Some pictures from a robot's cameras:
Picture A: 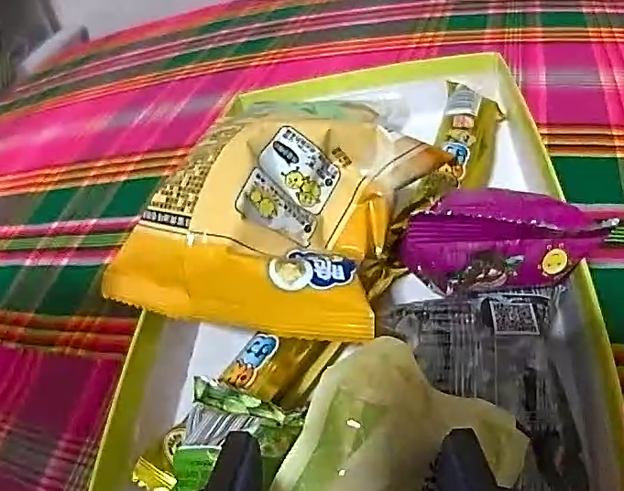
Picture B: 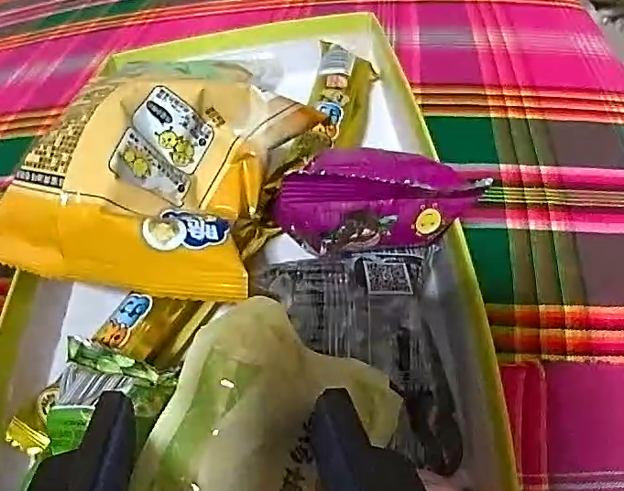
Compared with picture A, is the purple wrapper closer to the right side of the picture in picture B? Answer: No
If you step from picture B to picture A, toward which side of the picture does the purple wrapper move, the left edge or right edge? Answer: Right edge
